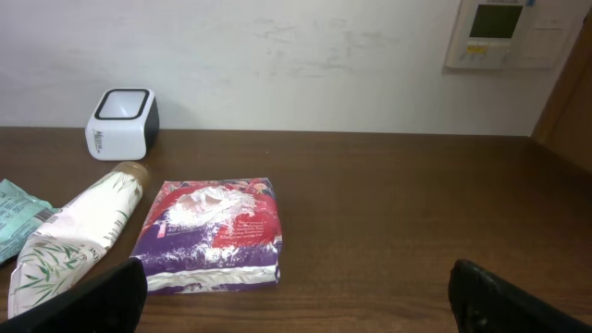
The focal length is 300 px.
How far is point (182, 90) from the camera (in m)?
0.581
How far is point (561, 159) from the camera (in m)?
0.574
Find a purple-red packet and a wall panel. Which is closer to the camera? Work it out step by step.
Purple-red packet: pixel (212, 235), depth: about 26.7 cm
Wall panel: pixel (505, 33), depth: about 55.0 cm
Depths: 26.7 < 55.0
Closer: purple-red packet
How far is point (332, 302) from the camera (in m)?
0.281
